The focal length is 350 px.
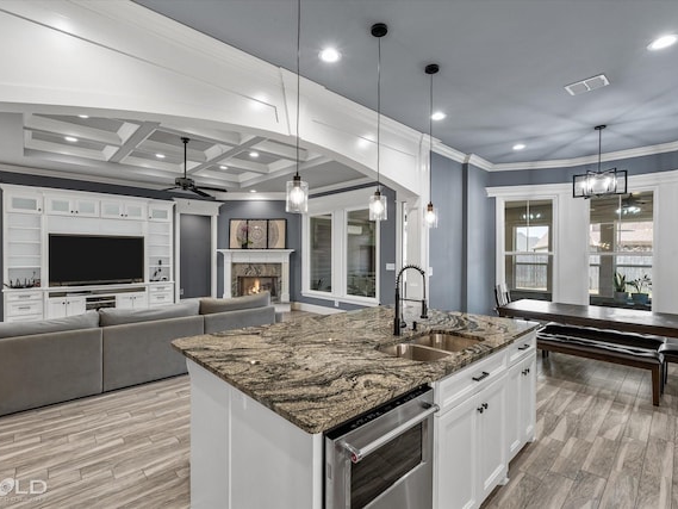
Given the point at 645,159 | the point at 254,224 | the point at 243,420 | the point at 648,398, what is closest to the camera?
the point at 243,420

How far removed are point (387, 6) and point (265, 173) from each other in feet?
16.0

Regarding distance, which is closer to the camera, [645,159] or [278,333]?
[278,333]

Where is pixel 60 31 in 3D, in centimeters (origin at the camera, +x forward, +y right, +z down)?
(211, -165, -132)

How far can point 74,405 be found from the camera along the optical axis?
322cm

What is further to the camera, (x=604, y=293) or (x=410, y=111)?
(x=604, y=293)

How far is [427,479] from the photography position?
4.89 feet

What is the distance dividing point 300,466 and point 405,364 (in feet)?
2.17

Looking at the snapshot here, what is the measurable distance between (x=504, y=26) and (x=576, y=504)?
3.08 m

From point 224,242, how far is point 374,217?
20.5 feet

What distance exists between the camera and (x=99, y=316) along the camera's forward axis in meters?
3.49

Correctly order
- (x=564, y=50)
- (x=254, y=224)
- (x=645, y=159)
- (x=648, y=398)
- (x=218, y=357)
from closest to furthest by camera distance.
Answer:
(x=218, y=357) < (x=564, y=50) < (x=648, y=398) < (x=645, y=159) < (x=254, y=224)

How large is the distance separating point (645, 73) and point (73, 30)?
4367mm

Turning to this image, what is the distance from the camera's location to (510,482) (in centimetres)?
217

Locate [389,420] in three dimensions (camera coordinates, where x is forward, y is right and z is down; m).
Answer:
(1.29, 0.19, 0.61)

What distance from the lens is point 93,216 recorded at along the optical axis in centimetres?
673

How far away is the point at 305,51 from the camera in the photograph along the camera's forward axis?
277cm

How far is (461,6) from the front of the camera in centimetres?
225

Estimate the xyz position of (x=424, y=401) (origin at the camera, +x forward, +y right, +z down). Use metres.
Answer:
(1.46, 0.36, 0.62)

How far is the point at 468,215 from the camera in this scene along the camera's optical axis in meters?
5.69

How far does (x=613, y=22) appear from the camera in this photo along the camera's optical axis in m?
2.36

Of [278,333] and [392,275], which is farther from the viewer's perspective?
[392,275]

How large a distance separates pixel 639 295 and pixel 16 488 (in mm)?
7494
